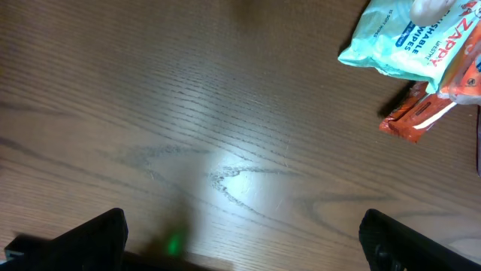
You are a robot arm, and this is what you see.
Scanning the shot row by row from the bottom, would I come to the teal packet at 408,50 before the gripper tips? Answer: no
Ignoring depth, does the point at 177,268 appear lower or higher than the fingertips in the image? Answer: lower
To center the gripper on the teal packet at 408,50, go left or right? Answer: right
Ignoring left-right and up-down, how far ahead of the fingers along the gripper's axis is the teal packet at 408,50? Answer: roughly 12.4 centimeters
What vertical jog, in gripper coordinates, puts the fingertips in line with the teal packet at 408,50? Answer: up: 5.0 centimeters
